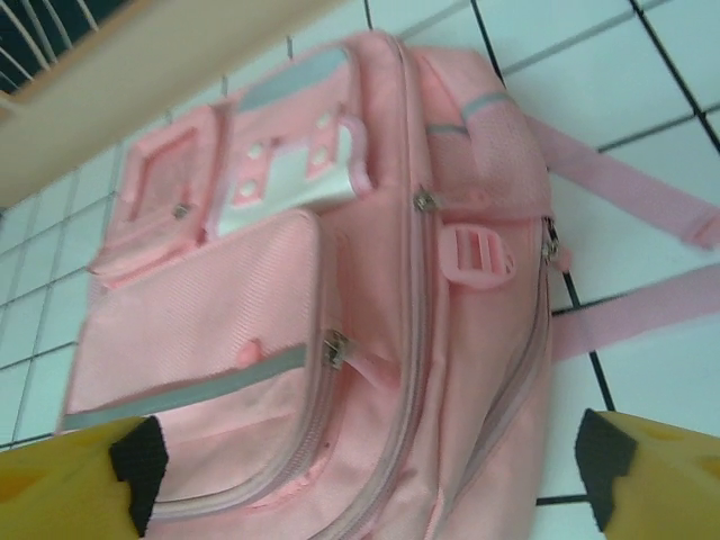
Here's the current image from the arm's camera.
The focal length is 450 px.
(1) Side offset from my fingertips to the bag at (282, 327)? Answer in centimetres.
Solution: left by 3.9cm
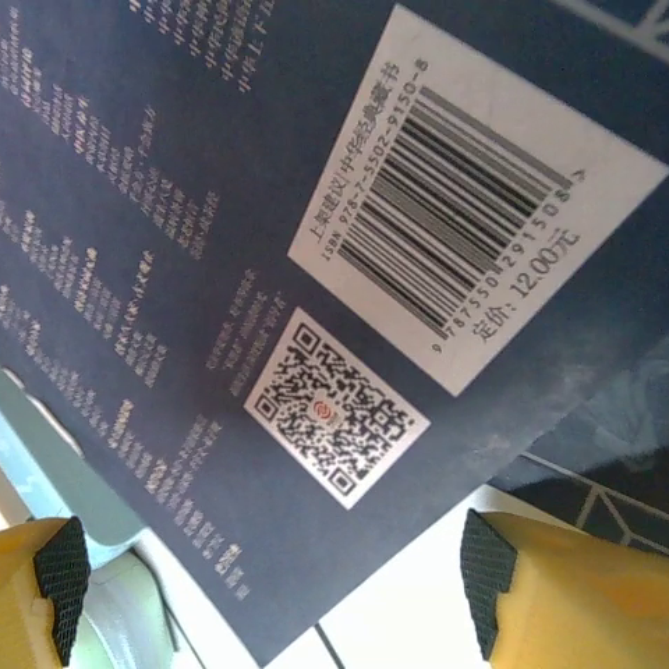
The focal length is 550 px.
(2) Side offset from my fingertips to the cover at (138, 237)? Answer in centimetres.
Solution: left by 2.7cm
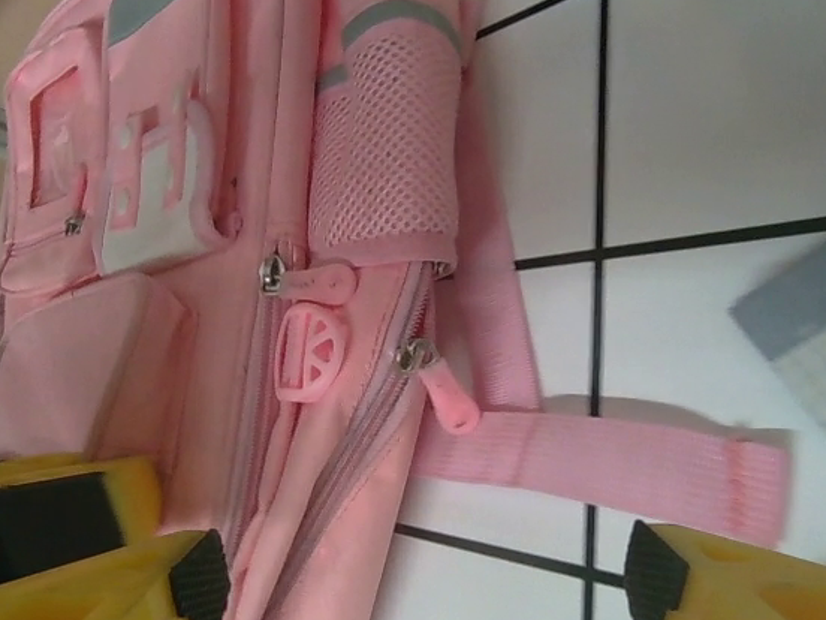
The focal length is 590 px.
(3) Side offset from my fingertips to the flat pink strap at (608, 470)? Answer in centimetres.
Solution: right by 5.7cm
